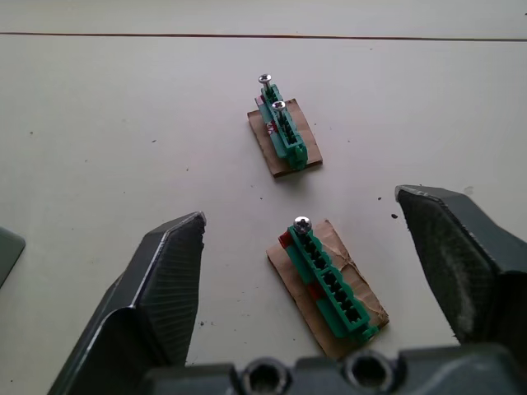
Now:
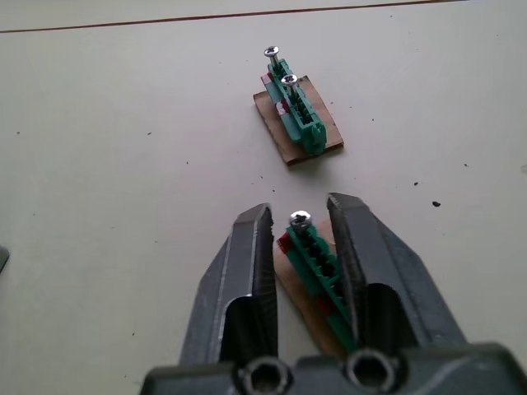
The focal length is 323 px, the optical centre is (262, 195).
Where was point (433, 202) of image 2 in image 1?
[392, 215]
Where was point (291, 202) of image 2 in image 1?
[276, 209]
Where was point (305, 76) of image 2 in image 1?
[294, 99]
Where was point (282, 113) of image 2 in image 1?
[271, 132]
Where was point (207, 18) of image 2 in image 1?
[208, 37]
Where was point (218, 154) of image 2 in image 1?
[214, 163]
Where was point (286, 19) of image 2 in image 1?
[280, 44]
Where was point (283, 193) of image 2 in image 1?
[269, 201]
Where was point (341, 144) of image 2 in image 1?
[320, 161]
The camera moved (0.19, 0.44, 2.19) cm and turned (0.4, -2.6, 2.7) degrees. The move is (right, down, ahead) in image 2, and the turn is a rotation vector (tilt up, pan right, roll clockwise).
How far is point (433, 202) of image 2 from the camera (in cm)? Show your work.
Match in image 1: (392, 215)
Lens distortion: small
Corrected for the turn = (392, 215) rotated by (-0.4, 2.6, -2.7) degrees = (410, 211)
Parallax in x = 410 − 433 = -23 px
Pixels from centre = 410 − 262 = 148 px
Depth = (focal length × move right − pixels from centre × move ahead) ÷ parallax = (323 × 0.19 − 148 × 2.19) ÷ (-23) = (61.37 − 324.12) ÷ (-23) = -262.75 ÷ (-23) = 11.4 cm
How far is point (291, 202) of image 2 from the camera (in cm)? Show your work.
Match in image 1: (276, 209)
Lens distortion: small
Corrected for the turn = (276, 209) rotated by (-0.4, 2.6, -2.7) degrees = (291, 210)
Parallax in y = 210 − 202 = 8 px, too small to triangulate
Depth by eye ≈ 12.7 cm
